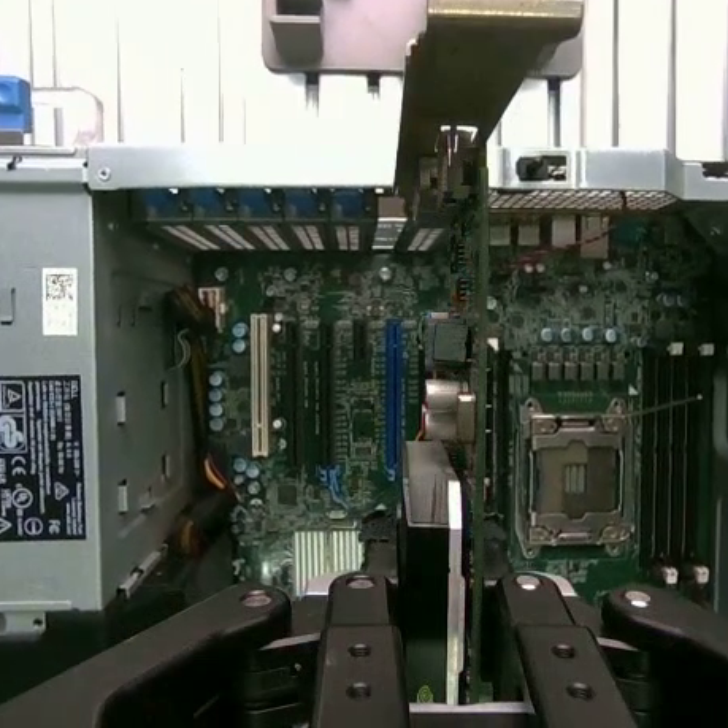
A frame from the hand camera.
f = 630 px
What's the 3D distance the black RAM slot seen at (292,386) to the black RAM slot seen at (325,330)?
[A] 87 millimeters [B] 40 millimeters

B

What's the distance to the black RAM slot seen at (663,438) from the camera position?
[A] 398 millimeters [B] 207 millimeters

A

